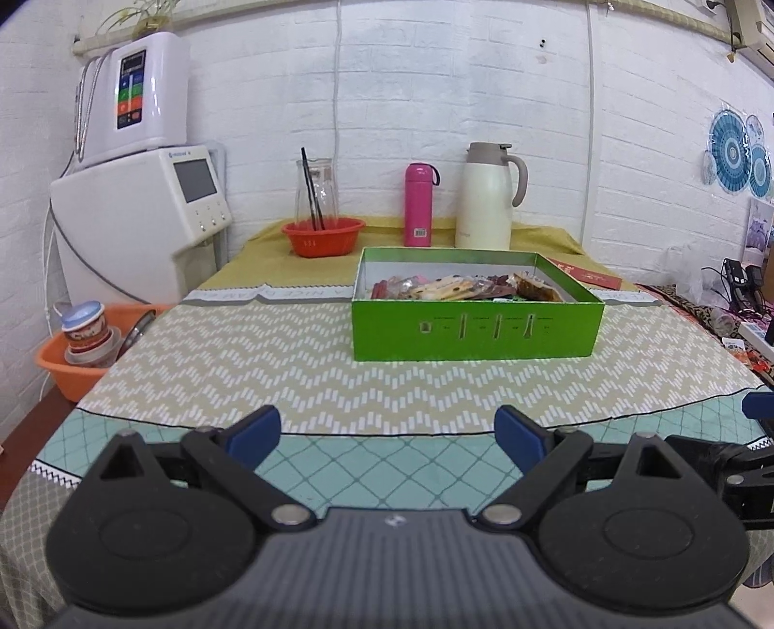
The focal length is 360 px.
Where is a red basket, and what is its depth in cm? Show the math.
Pixel: (323, 243)
Edge pixels: (289, 240), (357, 235)
Span in pixels = sqrt((357 - 289)^2 + (240 - 235)^2) = 68 px
Actual span ≈ 14.7 cm
Distance = focal length * actual span / span in pixels = 360 * 14.7 / 68 = 77.8 cm
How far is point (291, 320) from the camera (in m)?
0.465
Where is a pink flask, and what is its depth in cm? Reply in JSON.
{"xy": [420, 175], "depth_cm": 77.0}
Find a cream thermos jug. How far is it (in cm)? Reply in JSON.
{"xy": [484, 215], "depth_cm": 77.0}
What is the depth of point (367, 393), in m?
0.331
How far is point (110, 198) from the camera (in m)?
0.568
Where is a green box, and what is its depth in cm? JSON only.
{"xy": [388, 328], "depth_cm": 36.2}
